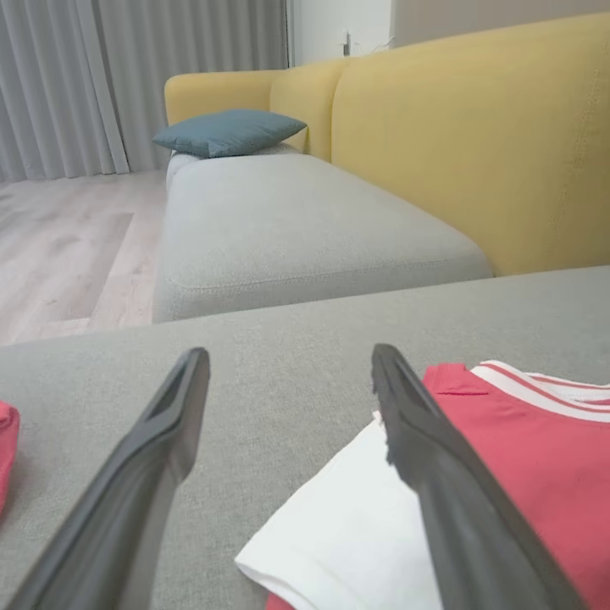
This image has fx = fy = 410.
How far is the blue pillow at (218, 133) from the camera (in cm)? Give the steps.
Actual size ≈ 65.6 cm
Edges: (152, 140), (306, 126)
Apparent size = √((306 − 152)² + (140 − 126)²) = 155 px
Depth = focal length × actual size / apparent size = 410 × 65.6 / 155 = 173.5 cm
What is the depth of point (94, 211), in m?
2.360
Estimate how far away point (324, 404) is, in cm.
29.6
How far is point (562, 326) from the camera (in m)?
0.374
